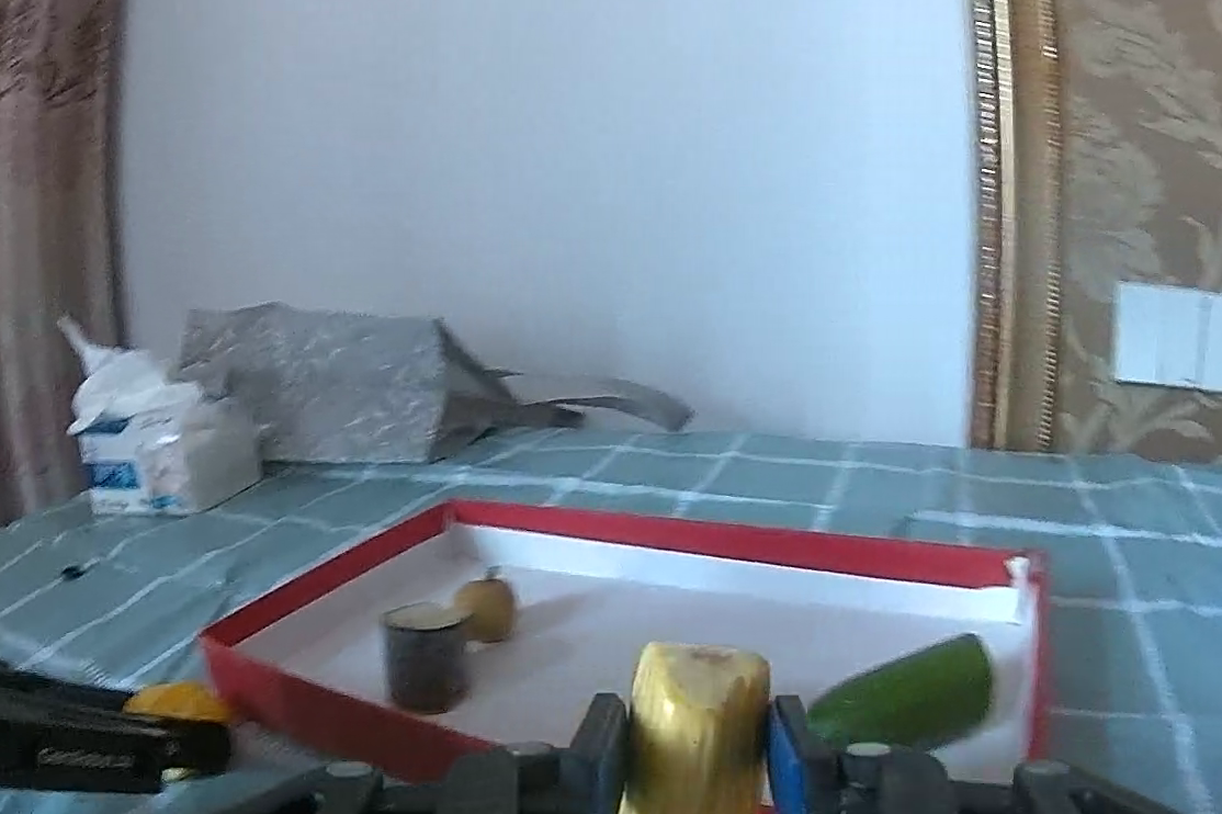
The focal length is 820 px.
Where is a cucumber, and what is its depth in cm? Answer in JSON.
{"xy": [929, 697], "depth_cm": 26.3}
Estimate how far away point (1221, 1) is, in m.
0.517
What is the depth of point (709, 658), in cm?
13.9
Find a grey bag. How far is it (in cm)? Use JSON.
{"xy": [326, 384], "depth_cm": 62.1}
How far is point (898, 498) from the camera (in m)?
0.533
